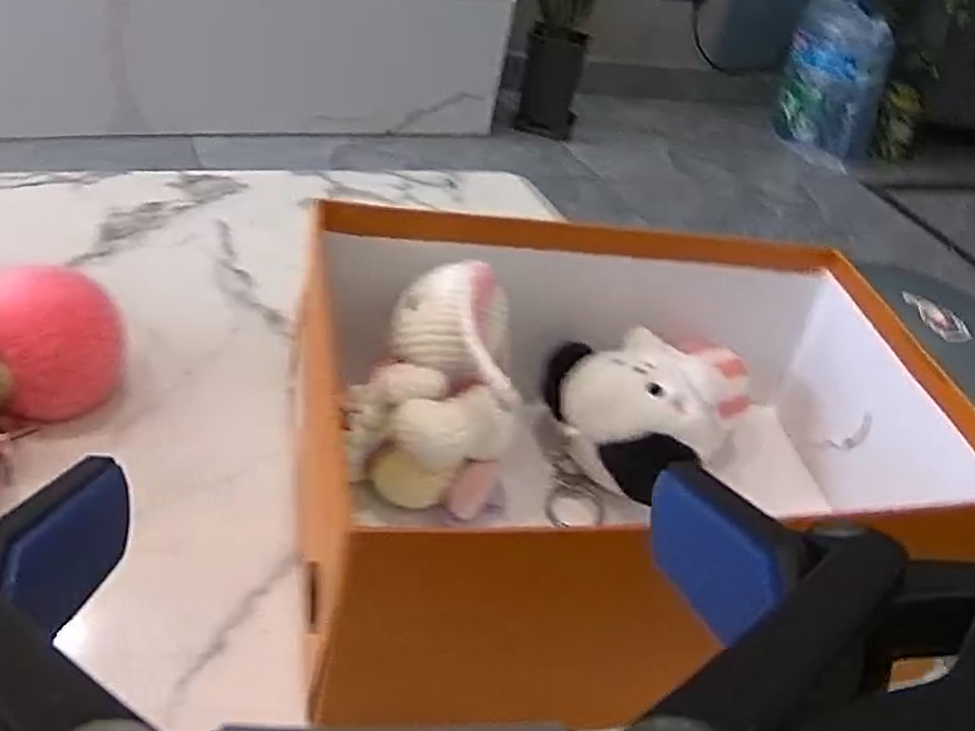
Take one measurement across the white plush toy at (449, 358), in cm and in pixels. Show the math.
Actual size ≈ 11.2 cm
Endpoints: (399, 504), (483, 262)
Apparent size = √((483 − 399)² + (504 − 262)²) = 256 px
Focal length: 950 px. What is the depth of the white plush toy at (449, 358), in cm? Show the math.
Depth = focal length × actual size / apparent size = 950 × 11.2 / 256 = 41.6 cm
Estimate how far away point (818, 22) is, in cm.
210.2
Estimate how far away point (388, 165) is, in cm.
175.1
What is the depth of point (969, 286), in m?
1.695
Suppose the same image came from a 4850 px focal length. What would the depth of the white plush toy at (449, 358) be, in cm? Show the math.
Depth = focal length × actual size / apparent size = 4850 × 11.2 / 256 = 212.2 cm
